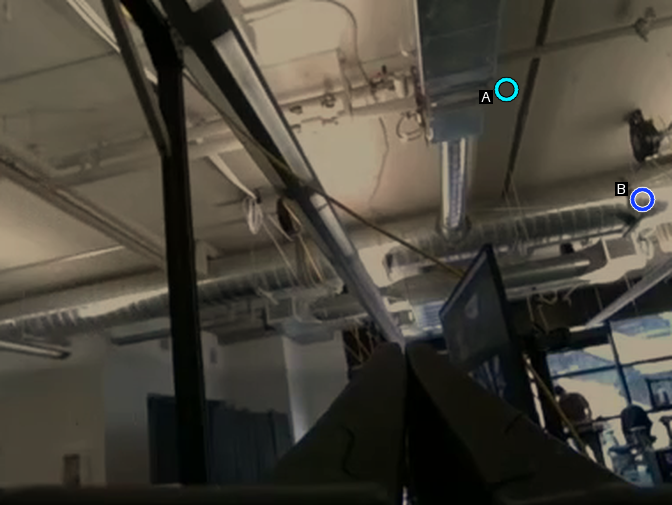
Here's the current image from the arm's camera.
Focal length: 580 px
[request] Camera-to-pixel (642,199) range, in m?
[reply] 3.94 m
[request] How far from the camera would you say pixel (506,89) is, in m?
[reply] 3.16 m
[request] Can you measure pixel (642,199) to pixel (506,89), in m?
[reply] 1.53 m
